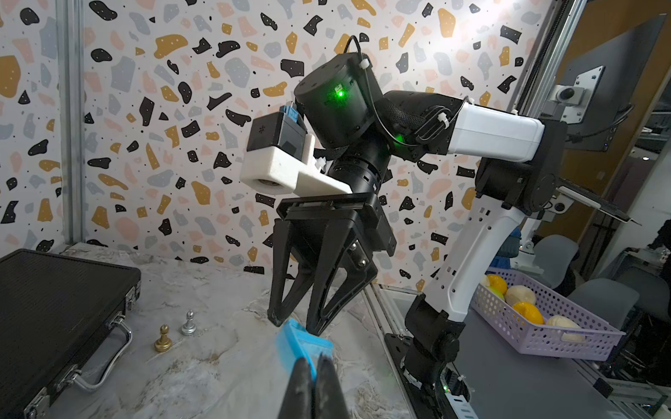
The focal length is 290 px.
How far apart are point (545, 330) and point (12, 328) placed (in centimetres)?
98.8

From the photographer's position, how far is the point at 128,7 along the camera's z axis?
560mm

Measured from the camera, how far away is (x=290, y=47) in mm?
645

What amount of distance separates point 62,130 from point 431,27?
2.771 ft

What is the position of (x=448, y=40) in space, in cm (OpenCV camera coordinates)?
(26.4, -37.2, 69.6)

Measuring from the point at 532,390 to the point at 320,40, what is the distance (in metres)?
0.832

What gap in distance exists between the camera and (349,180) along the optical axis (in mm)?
273

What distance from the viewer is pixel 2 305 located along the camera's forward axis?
35.7 centimetres

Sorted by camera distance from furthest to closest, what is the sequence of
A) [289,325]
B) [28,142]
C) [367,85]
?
[28,142] → [367,85] → [289,325]

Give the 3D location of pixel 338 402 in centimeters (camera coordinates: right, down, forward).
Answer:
(0.1, 4.6, 7.3)

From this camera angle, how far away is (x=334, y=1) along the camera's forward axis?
2.083 feet

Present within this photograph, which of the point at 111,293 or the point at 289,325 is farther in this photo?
the point at 111,293

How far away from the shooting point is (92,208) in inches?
25.88

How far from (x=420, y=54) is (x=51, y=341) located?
82.9cm

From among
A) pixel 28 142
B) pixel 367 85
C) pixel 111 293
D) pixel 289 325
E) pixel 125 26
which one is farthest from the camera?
pixel 125 26

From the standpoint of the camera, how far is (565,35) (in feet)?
2.230

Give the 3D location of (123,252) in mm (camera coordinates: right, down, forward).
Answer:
(-496, 95, 638)

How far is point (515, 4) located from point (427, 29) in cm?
20.0

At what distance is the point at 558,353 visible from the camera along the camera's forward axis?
74.7 centimetres

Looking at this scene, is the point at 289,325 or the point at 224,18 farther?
the point at 224,18

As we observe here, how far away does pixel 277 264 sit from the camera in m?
0.241

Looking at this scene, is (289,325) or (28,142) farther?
(28,142)

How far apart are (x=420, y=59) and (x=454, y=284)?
500 mm
